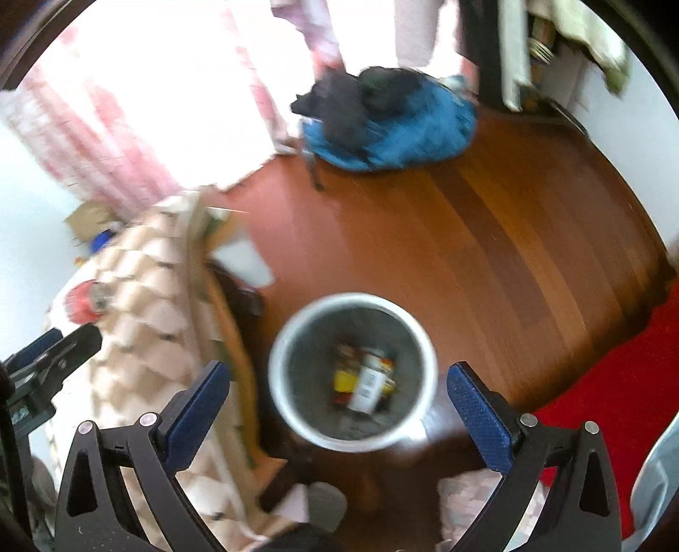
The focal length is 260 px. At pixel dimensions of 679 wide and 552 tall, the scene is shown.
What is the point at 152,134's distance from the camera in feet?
2.112

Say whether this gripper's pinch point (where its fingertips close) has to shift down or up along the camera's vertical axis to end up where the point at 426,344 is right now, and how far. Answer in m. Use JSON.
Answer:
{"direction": "down", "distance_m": 0.046}

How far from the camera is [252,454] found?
0.331 meters

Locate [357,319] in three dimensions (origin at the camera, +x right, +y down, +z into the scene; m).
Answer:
(0.035, 0.057, 0.463)

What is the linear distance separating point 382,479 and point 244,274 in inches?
24.57

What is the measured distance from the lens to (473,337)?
0.596 metres

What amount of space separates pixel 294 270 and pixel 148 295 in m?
0.488

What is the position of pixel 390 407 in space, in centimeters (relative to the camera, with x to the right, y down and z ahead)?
(10.6, 24.1, 48.1)

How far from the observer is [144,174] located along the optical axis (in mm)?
722

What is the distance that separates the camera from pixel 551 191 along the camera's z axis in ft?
2.322

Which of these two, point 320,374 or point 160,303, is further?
point 320,374

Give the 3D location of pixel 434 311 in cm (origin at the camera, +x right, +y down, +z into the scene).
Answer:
(24.9, 6.0, 64.0)

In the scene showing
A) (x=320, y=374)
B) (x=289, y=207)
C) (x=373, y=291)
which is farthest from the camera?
(x=289, y=207)

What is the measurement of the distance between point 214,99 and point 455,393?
37.89 inches

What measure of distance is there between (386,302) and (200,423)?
1.138ft

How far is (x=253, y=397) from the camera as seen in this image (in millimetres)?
421

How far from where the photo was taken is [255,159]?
928mm

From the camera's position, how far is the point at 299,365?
437mm

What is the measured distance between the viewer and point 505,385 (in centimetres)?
53.2

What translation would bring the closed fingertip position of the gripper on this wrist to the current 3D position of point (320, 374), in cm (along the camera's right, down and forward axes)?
(-3.7, 14.0, 38.3)

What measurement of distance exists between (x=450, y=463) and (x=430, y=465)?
1.96 inches

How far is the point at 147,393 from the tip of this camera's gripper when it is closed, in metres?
0.273

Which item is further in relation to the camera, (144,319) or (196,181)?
(196,181)

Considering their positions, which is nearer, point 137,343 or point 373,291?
point 137,343

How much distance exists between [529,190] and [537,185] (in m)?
0.062

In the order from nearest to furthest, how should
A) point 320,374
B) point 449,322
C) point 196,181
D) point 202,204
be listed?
1. point 202,204
2. point 320,374
3. point 449,322
4. point 196,181

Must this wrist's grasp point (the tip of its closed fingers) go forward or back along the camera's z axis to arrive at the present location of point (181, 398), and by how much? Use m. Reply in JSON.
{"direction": "back", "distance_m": 0.054}
